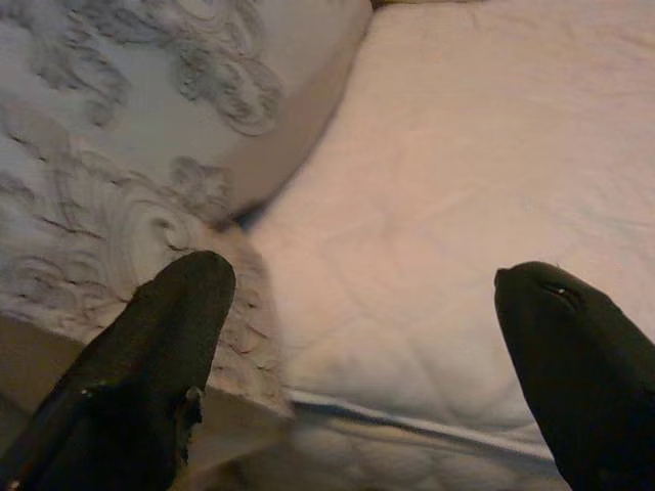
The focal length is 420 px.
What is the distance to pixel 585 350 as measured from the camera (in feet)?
0.225

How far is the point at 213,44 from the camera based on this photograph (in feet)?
1.168

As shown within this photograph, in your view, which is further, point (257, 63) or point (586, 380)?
point (257, 63)

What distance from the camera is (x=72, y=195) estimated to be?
206 mm

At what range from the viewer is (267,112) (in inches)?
16.27

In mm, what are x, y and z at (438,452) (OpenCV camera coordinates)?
(90, 176, 353)

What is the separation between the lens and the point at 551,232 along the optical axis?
0.419m

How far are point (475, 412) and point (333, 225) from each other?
0.221 meters

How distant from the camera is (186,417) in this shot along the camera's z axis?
0.074 m

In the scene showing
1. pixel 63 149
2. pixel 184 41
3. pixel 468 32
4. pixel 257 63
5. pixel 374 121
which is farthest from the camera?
pixel 468 32

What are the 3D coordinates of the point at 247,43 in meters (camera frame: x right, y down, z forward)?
(-0.081, -0.193, 0.395)

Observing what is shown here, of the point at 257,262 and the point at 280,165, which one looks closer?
the point at 257,262

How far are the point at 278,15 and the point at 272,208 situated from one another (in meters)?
0.213

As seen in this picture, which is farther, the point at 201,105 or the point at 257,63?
the point at 257,63

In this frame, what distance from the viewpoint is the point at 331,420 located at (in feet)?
1.193

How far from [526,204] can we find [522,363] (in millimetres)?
413

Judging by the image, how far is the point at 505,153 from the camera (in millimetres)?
537

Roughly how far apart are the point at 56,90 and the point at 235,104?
0.149 metres

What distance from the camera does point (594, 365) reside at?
6.7 centimetres

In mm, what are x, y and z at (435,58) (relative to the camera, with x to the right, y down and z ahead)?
(203, -368, 816)

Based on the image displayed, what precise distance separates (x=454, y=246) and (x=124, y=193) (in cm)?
29.8

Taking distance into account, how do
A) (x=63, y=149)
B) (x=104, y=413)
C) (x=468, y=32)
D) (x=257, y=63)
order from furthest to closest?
(x=468, y=32)
(x=257, y=63)
(x=63, y=149)
(x=104, y=413)

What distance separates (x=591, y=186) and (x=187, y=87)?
1.438ft
